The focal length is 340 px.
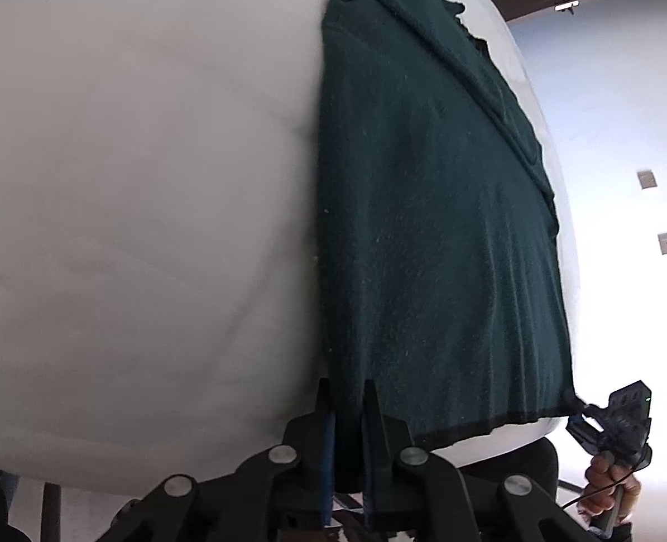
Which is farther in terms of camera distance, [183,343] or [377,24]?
[377,24]

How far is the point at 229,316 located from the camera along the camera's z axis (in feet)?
0.355

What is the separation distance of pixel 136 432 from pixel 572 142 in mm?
1893

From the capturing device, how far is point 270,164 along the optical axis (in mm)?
130

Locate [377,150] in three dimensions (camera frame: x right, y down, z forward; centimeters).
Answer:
(2.1, -6.0, 16.1)

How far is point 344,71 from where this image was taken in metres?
0.157

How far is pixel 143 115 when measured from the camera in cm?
9.7

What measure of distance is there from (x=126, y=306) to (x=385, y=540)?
25.0 cm

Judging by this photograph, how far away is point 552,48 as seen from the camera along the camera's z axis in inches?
57.10

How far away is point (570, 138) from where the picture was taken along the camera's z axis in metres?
1.330

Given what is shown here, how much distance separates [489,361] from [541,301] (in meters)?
0.194

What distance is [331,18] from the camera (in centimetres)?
17.0

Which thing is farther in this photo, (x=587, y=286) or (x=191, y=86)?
(x=587, y=286)

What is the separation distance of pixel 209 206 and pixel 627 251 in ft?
5.035

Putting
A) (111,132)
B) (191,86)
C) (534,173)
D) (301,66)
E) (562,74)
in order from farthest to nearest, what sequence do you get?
1. (562,74)
2. (534,173)
3. (301,66)
4. (191,86)
5. (111,132)

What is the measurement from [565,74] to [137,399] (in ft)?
7.340

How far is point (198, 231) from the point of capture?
106 millimetres

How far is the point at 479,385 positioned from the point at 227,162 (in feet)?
0.584

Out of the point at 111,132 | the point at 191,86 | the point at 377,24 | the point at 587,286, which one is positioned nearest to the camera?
the point at 111,132

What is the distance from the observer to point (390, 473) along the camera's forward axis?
70mm

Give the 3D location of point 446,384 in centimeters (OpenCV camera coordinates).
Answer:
(5.9, 5.9, 16.5)

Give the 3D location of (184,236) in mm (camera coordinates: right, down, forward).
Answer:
(-48, -12, 102)

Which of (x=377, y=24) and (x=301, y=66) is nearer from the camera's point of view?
(x=301, y=66)
